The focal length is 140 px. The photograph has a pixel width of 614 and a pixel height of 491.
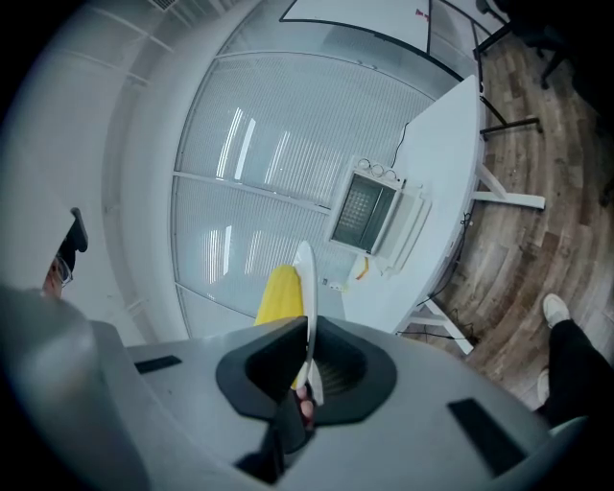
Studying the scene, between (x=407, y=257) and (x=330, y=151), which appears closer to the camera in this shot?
(x=407, y=257)

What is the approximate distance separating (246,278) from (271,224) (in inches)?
19.89

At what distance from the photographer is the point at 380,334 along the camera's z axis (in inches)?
2.67

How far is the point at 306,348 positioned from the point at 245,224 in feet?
3.287

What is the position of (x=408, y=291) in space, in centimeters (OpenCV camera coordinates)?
(31.0, 14.4, 39.2)

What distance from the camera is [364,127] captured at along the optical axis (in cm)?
70.9

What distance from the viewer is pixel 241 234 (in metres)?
0.990

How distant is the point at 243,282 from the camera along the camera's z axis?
112.3 cm

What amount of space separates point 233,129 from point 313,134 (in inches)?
21.35

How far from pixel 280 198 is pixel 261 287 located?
2.320 feet

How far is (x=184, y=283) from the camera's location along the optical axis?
1221 millimetres

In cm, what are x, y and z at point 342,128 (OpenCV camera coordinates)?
(19.8, -70.1, 72.7)

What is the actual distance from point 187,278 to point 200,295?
0.222 m

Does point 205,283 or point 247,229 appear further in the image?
point 205,283

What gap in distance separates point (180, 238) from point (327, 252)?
4.219 ft

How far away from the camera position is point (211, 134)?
76.9 centimetres

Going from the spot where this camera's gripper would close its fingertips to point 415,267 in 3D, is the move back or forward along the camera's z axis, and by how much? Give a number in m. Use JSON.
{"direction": "forward", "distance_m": 0.283}

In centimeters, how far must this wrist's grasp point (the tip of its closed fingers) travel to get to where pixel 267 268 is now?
101.2

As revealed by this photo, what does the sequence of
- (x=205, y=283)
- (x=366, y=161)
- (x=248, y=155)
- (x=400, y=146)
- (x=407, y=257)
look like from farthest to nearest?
(x=205, y=283)
(x=248, y=155)
(x=400, y=146)
(x=366, y=161)
(x=407, y=257)

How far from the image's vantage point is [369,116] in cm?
67.9

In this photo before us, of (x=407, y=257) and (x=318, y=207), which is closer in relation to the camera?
(x=407, y=257)

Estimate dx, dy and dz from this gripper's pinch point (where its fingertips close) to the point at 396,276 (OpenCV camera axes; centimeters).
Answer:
(32.5, 6.2, 36.8)

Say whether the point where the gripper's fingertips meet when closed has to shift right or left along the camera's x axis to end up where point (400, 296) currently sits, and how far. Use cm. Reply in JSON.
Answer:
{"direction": "right", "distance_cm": 30.7}

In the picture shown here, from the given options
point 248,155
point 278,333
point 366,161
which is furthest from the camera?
point 248,155

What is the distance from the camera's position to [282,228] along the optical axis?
0.955 meters

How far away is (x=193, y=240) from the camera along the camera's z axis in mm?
1045

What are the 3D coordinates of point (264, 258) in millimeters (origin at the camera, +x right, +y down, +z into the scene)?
(-329, 99, 1035)
